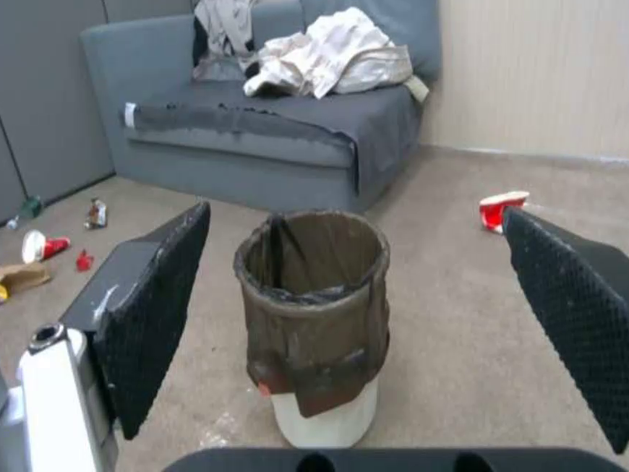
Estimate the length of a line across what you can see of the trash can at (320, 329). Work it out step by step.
Actual span ≈ 22.2 cm
Endpoints: (246, 329), (387, 329)
Apparent span = 387 - 246 = 141 px
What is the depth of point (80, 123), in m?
1.762
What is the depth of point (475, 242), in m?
1.071
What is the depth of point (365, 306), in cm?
50.6
